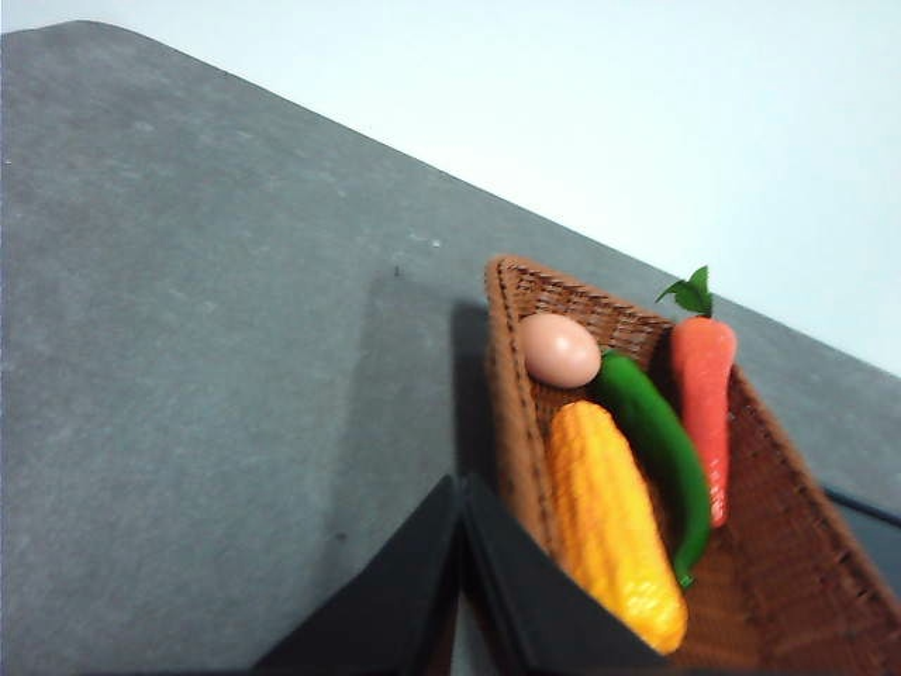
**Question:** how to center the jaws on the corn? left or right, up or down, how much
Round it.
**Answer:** 6 cm right, then 9 cm down

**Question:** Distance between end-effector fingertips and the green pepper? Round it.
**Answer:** 28 cm

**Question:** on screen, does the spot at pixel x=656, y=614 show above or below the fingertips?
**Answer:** Below

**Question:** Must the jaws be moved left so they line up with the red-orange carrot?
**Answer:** No

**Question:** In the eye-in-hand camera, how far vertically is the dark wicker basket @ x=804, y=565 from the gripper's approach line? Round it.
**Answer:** 15 cm down

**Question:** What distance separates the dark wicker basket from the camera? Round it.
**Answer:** 33 cm

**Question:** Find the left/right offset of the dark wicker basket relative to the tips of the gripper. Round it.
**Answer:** 17 cm right

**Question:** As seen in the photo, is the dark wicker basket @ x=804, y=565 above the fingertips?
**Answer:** No

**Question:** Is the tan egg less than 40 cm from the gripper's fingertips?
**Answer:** Yes

